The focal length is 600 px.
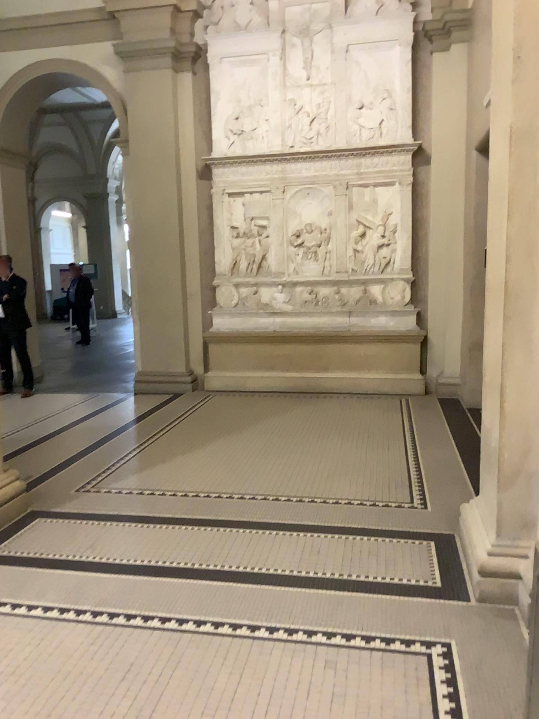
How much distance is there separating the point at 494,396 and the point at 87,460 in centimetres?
319

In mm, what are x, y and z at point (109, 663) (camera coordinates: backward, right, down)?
(-2344, -633, 1200)

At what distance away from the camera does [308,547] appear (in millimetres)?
3277

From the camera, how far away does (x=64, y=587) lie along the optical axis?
2900mm

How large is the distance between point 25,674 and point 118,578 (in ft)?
2.33

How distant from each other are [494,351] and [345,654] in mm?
1520

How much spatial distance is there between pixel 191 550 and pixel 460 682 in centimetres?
158

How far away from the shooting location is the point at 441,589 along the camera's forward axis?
2820 mm

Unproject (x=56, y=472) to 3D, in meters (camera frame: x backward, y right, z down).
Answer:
(-4.44, -1.60, 0.85)

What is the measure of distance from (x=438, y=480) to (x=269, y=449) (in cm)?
139

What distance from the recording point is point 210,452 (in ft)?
16.0

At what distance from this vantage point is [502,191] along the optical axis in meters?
2.62

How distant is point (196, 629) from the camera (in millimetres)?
2545

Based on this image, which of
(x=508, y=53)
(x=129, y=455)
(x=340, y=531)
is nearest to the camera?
(x=508, y=53)

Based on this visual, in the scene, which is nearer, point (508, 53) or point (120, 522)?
point (508, 53)

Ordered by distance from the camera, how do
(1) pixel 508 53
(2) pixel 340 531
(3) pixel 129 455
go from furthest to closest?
(3) pixel 129 455 → (2) pixel 340 531 → (1) pixel 508 53

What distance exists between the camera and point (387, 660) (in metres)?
2.32

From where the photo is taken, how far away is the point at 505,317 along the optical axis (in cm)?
278

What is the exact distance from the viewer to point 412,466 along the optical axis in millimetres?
4508

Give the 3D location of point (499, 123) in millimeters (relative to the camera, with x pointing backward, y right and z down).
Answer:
(-2551, 980, -1000)

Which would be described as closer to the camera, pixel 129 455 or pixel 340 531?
pixel 340 531

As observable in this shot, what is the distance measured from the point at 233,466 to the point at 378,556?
1663mm
